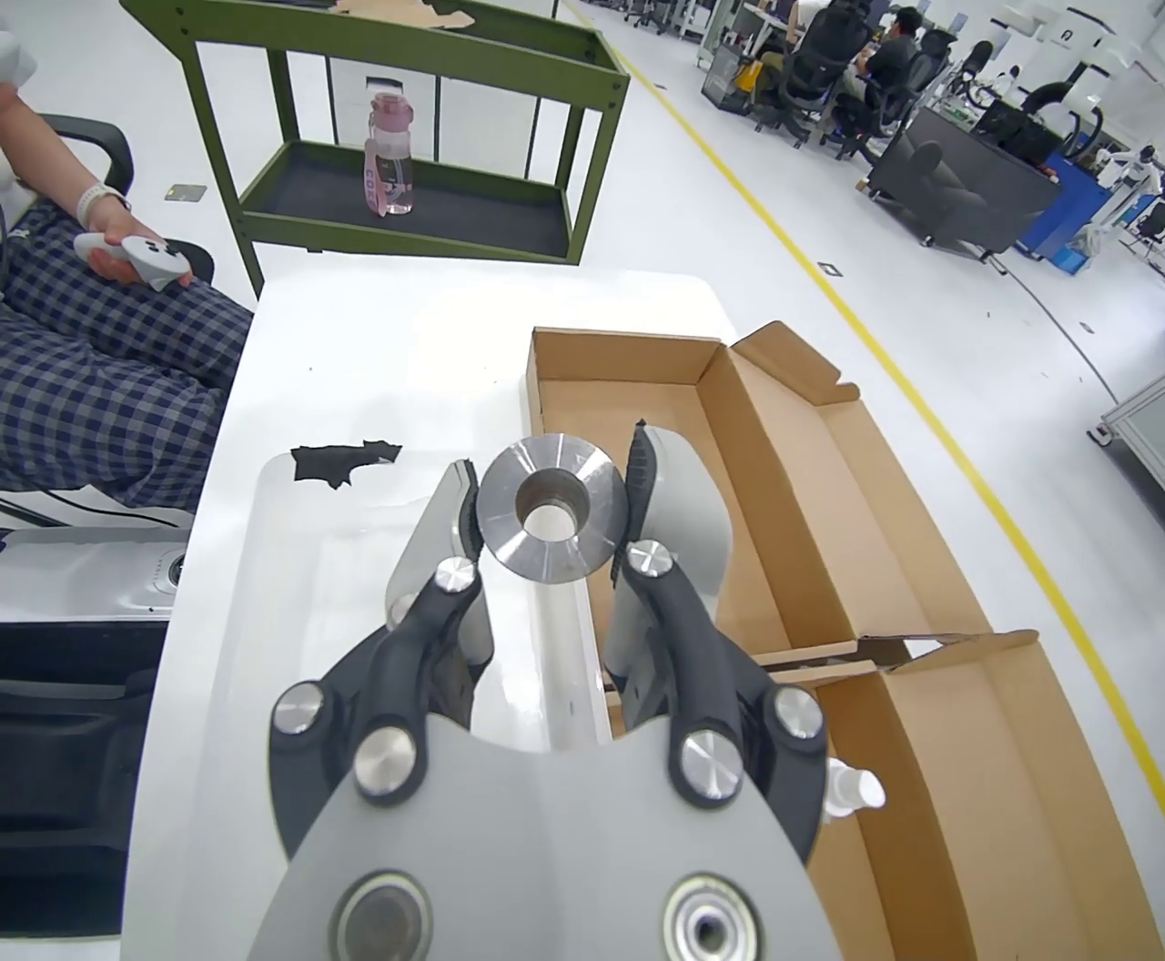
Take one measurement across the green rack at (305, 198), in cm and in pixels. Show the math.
True size ≈ 65.7 cm
Edge pixels: (206, 146), (611, 146)
Size in the image = 611 - 206 = 405 px
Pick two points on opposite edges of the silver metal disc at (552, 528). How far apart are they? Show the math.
True size ≈ 3.9 cm
Edge pixels: (552, 434), (552, 583)
Size in the image = 583 - 434 = 149 px
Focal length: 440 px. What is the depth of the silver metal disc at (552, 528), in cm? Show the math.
Depth = focal length * true size / size in the image = 440 * 3.9 / 149 = 11.5 cm
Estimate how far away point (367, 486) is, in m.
0.309
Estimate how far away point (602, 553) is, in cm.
11.1
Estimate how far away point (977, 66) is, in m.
2.735
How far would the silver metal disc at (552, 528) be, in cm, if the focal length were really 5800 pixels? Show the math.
Depth = focal length * true size / size in the image = 5800 * 3.9 / 149 = 151.8 cm
